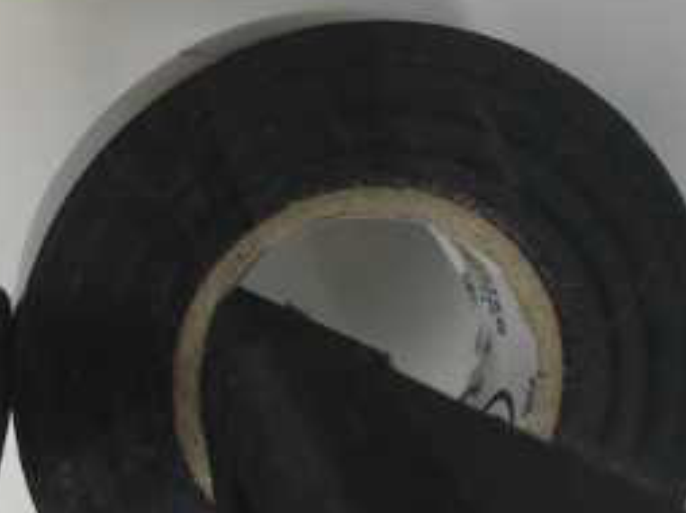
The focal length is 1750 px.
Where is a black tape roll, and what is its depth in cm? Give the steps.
Pixel: (538, 195)
Opposite edges: (20, 452), (667, 173)
Size in the image = sqrt((667 - 20)^2 + (452 - 173)^2) = 705 px
True size: about 6.1 cm
Distance = focal length * true size / size in the image = 1750 * 6.1 / 705 = 15.1 cm
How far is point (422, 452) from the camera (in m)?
0.108
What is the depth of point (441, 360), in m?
0.187
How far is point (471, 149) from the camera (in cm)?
15.0
